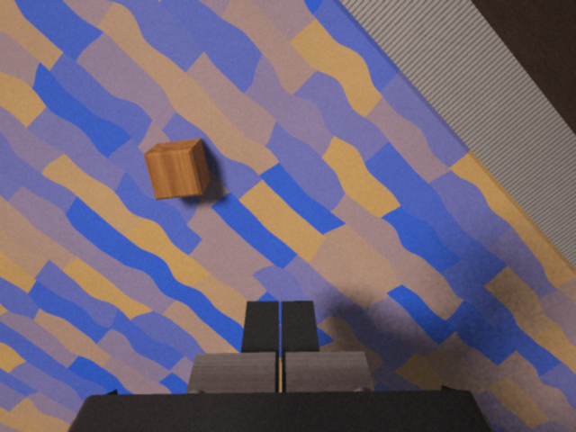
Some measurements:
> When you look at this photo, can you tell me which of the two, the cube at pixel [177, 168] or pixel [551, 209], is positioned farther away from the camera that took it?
Pixel [551, 209], by depth.
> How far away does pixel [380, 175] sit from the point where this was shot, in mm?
Depth: 191 mm.
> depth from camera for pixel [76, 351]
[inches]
Roughly 9.3 in.
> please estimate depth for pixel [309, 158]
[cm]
Looks like 18.9 cm.
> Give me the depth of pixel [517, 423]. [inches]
Somewhere near 9.7 in.
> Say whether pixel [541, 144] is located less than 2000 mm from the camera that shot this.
yes
